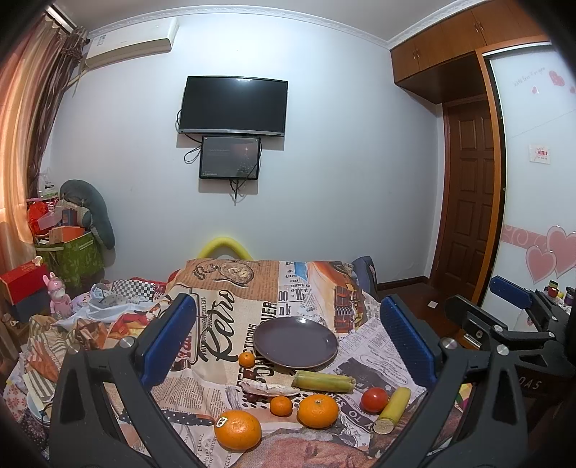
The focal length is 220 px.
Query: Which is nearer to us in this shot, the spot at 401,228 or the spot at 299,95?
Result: The spot at 299,95 is the nearer one.
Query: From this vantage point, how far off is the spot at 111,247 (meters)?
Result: About 1.24 metres.
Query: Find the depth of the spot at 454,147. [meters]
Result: Looks like 1.66 metres.
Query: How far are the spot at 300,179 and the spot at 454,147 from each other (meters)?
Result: I get 1.67 metres.
